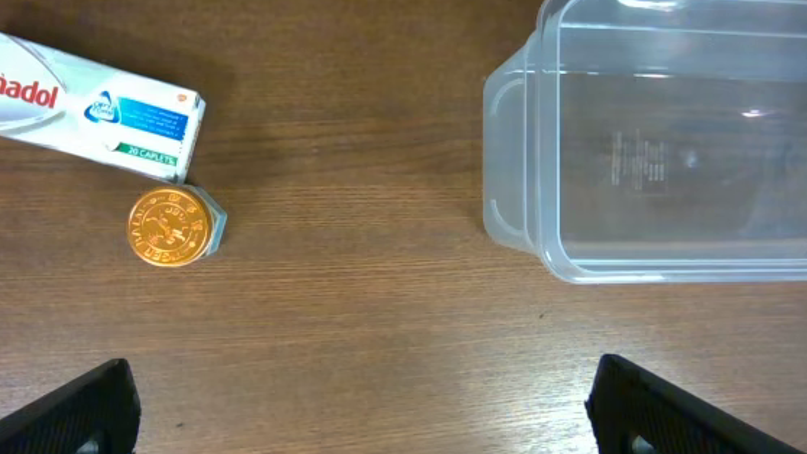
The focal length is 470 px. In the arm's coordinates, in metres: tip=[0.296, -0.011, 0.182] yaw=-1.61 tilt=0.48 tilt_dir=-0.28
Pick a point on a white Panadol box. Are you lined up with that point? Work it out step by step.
White Panadol box: pixel (28, 93)
Spot straight below the gripper: (327, 274)
Error right in the picture ≈ -0.156 m
Error up in the picture ≈ 0.096 m
Picture right, in the arm's axes = (cos(yaw), sin(yaw)) = (cos(-1.61), sin(-1.61)) = (-0.039, -0.999)
Picture up, in the arm's axes = (-sin(yaw), cos(yaw)) = (0.999, -0.039)
Move = error right × picture right + error up × picture up = -0.156 × (-0.039, -0.999) + 0.096 × (0.999, -0.039) = (0.102, 0.152) m
Target = tip + move = (0.296, -0.011) + (0.102, 0.152) = (0.398, 0.141) m
Distance to move = √(0.102² + 0.152²) = 0.183 m
Lined up (within 0.02 m)? 0.183 ≥ 0.02, so no
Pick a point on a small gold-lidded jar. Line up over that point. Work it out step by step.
Small gold-lidded jar: pixel (175, 223)
Spot straight below the gripper: (327, 274)
Error right in the picture ≈ -0.075 m
Error up in the picture ≈ 0.031 m
Picture right, in the arm's axes = (cos(yaw), sin(yaw)) = (cos(-1.61), sin(-1.61)) = (-0.039, -0.999)
Picture up, in the arm's axes = (-sin(yaw), cos(yaw)) = (0.999, -0.039)
Move = error right × picture right + error up × picture up = -0.075 × (-0.039, -0.999) + 0.031 × (0.999, -0.039) = (0.034, 0.074) m
Target = tip + move = (0.296, -0.011) + (0.034, 0.074) = (0.330, 0.063) m
Distance to move = √(0.034² + 0.074²) = 0.081 m
Lined up to begin with (within 0.02 m)? 0.081 ≥ 0.02, so no
